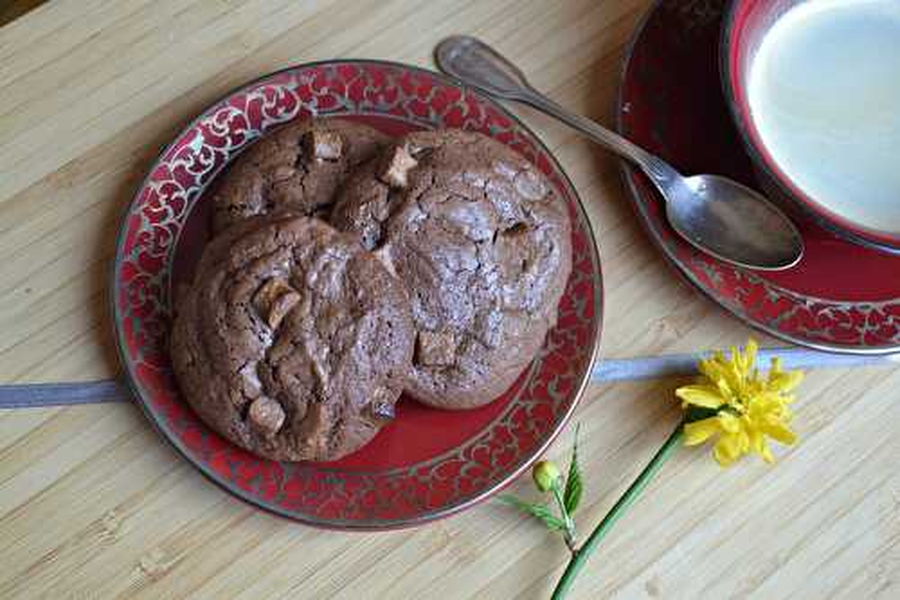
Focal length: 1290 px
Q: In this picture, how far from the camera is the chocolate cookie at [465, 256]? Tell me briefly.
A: I'd say 40.3cm.
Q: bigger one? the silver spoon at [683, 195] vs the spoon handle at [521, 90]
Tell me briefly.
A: Going with the silver spoon.
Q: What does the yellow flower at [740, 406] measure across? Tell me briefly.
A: About 4.0cm.
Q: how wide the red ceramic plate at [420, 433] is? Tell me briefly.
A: Around 15.5cm across.
